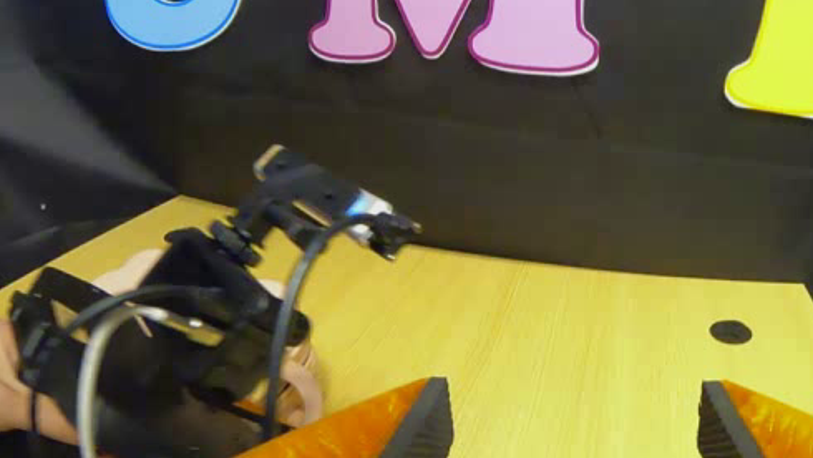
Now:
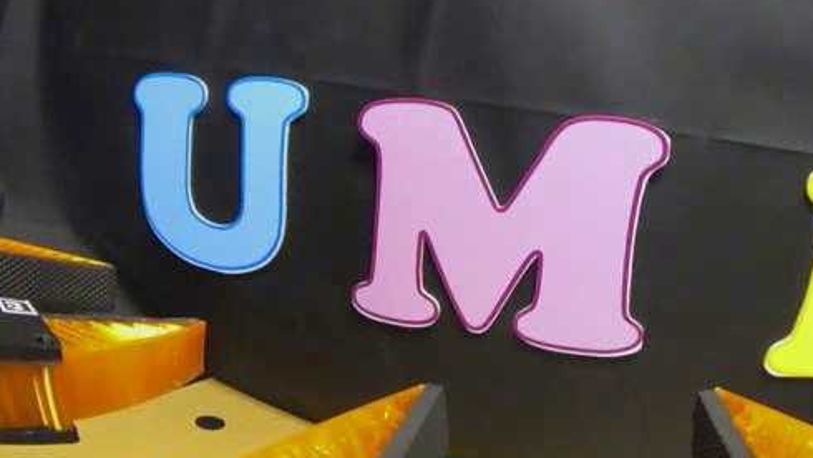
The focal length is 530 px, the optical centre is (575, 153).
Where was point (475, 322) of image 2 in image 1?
[430, 47]
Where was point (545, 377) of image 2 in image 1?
[502, 108]
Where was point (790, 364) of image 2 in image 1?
[751, 94]
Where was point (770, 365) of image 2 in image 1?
[731, 93]
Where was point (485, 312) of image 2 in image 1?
[440, 35]
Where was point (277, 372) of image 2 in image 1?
[237, 148]
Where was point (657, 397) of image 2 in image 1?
[616, 125]
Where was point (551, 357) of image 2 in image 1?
[507, 79]
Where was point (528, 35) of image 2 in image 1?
out of view
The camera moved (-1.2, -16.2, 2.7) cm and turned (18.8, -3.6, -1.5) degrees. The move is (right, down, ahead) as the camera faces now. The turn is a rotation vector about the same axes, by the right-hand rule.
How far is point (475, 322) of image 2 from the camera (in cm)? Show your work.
In image 1: (430, 47)
Lens distortion: too large to triangulate
Depth ≈ 58.2 cm
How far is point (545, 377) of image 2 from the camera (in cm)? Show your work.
In image 1: (502, 108)
Lens distortion: too large to triangulate
Depth ≈ 58.4 cm
